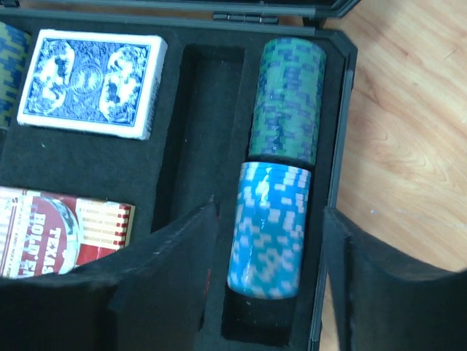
Input: What's the lateral misalignment of the blue chip roll at 273,184 relative to the jaws?
Output: Roughly 0.2 cm to the right for the blue chip roll at 273,184.
Input: How far in front of the tool tip does the blue chip roll at 273,184 sit along the tool axis, ignoring sideways offset?
Output: About 2.1 cm.
